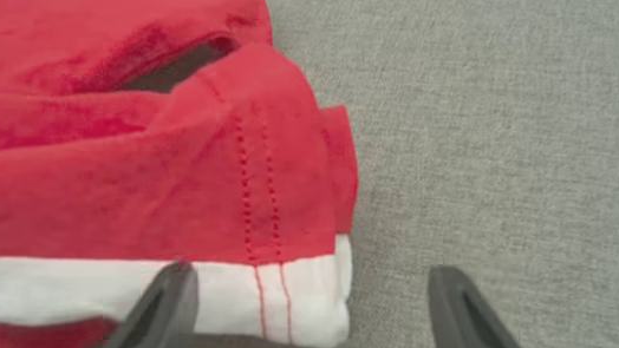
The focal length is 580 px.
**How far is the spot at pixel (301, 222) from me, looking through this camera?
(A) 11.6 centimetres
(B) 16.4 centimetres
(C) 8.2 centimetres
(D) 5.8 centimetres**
A

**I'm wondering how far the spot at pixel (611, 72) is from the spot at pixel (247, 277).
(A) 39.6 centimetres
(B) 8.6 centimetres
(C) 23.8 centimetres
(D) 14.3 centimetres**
D

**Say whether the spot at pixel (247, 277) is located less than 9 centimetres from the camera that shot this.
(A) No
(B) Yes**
A

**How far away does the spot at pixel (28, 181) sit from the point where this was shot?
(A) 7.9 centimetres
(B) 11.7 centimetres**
B

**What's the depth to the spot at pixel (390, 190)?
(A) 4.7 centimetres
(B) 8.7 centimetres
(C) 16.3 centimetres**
C

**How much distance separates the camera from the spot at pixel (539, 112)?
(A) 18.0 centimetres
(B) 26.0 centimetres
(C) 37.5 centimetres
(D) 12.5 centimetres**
A

